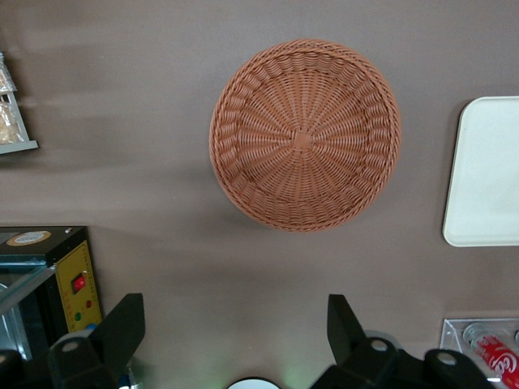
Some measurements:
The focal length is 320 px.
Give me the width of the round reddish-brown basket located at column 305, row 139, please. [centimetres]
Looks like 28.8 centimetres.
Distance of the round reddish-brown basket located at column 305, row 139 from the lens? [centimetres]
Roughly 52.3 centimetres.
